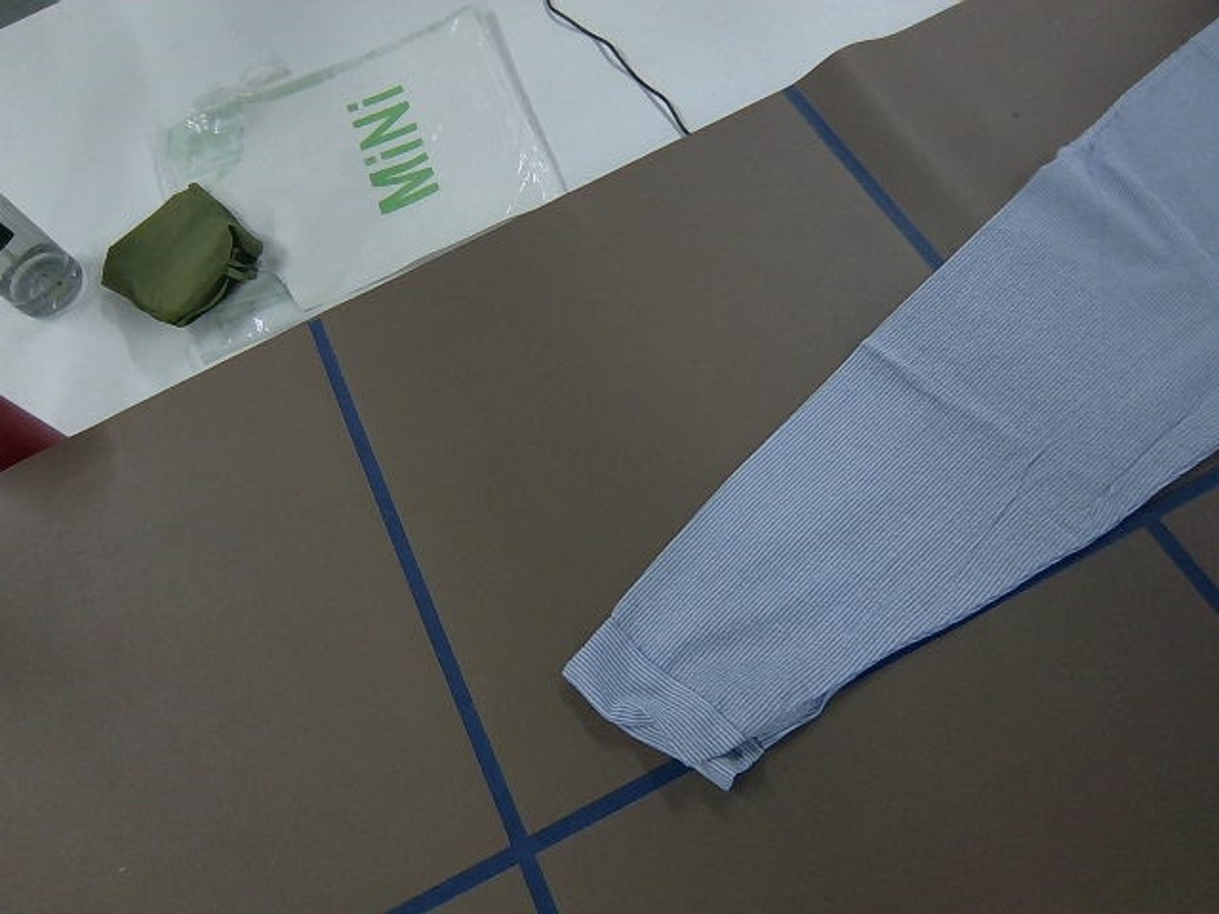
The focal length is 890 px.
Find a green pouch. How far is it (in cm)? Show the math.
Position in the image: (179, 261)
Opposite edges: (132, 302), (236, 218)
Size in the image = sqrt((236 - 132)**2 + (302 - 218)**2) = 134 px
Actual size ~ 11.5 cm
Distance from the camera = focal length * actual size / size in the image = 890 * 11.5 / 134 = 76.4 cm
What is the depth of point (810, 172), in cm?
64.2
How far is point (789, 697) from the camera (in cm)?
49.1
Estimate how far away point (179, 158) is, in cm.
89.0
